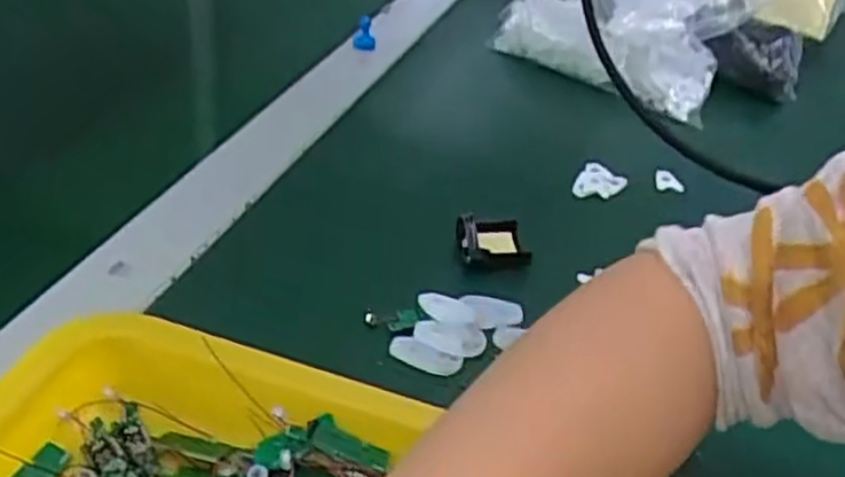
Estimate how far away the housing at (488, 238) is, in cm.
48.3
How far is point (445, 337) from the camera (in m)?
0.412
